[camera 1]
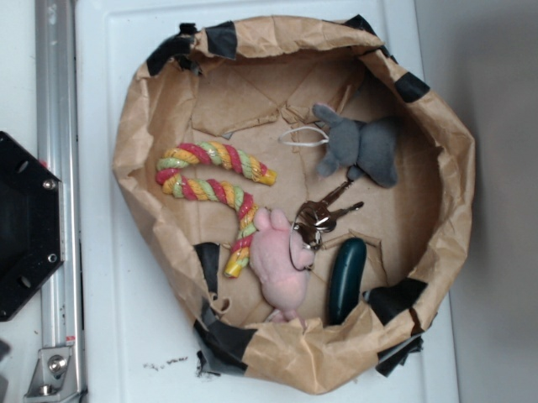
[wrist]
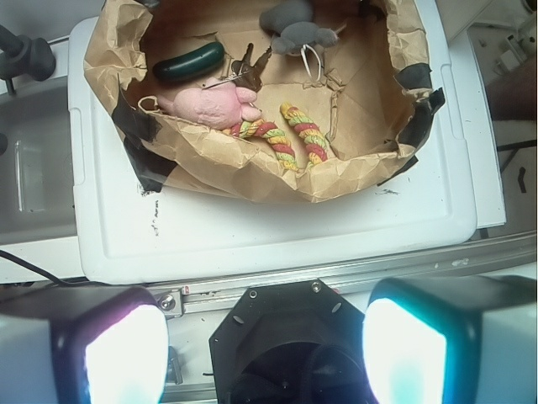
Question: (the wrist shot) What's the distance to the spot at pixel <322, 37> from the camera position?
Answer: 25.5 centimeters

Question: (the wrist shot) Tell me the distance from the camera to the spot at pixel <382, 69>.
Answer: 27.5 centimeters

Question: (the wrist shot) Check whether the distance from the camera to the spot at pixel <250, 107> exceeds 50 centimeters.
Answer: no

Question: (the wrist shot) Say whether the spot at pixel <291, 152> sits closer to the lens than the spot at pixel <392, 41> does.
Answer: no

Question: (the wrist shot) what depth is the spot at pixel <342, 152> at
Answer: 29.3 centimeters

